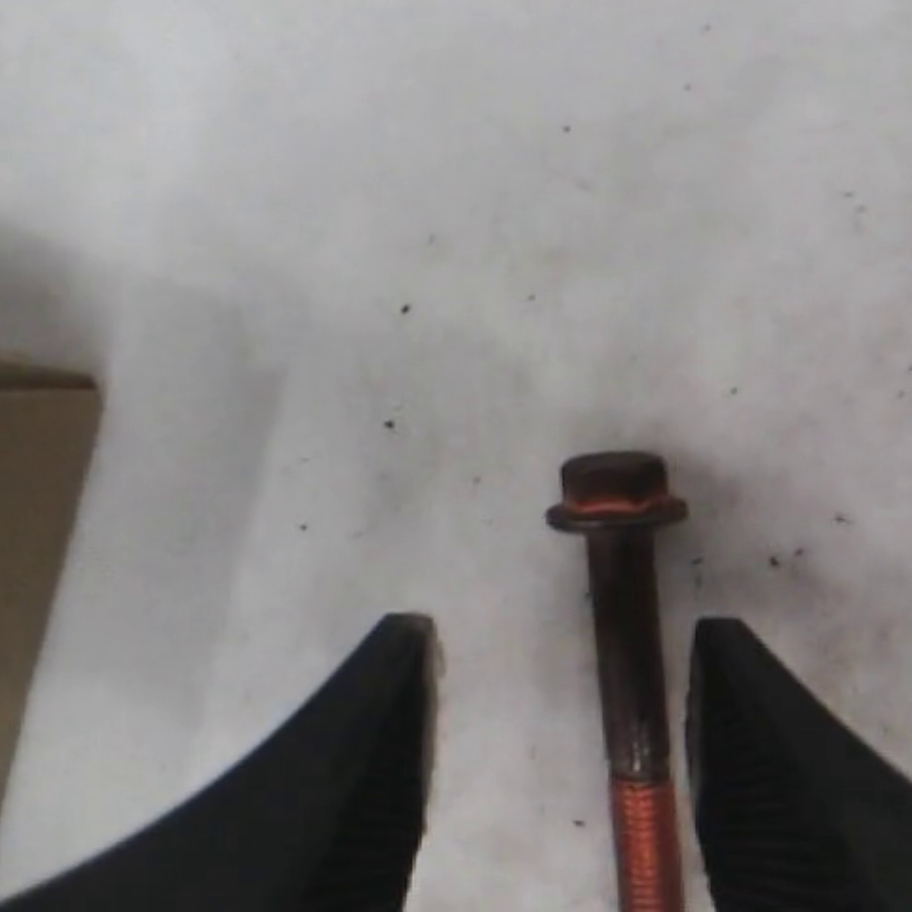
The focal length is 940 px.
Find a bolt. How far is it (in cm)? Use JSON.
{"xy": [626, 607], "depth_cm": 13.7}
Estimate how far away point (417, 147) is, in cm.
14.7
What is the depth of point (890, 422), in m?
0.141
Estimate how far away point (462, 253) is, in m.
0.147
